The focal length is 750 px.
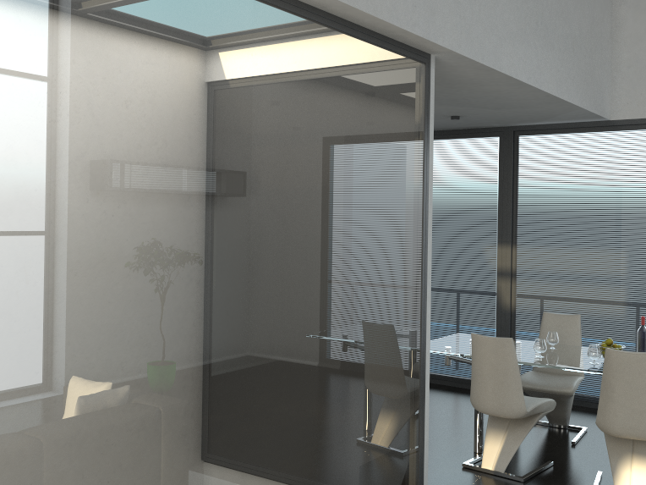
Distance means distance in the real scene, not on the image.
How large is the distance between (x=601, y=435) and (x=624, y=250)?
173 centimetres

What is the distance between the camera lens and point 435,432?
6181 mm

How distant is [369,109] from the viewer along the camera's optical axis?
12.4 feet

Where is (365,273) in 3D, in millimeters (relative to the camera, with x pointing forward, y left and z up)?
(3798, -217, -158)

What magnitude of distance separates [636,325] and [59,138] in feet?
19.3

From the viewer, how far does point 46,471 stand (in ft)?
7.69

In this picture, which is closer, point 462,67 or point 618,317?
point 462,67

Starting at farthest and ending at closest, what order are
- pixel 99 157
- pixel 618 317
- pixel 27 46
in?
pixel 618 317 > pixel 99 157 > pixel 27 46

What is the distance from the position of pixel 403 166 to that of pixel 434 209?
13.1ft

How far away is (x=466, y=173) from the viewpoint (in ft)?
25.5

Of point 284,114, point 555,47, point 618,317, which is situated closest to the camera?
point 284,114

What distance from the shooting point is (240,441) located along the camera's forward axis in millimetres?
3068

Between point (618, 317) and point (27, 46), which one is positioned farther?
point (618, 317)

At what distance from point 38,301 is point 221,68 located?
115 cm

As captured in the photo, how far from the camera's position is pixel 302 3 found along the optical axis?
10.8 feet

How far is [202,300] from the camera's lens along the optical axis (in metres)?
2.86

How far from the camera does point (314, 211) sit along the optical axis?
343 cm

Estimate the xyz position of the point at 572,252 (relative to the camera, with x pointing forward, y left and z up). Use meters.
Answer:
(7.17, -2.40, -0.10)

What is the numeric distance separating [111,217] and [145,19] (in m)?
0.70

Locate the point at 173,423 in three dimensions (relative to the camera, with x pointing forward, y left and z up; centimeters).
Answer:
(277, 54, -66)

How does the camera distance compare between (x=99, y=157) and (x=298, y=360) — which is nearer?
(x=99, y=157)

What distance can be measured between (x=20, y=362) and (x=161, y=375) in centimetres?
57

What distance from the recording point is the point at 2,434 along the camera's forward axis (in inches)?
87.3
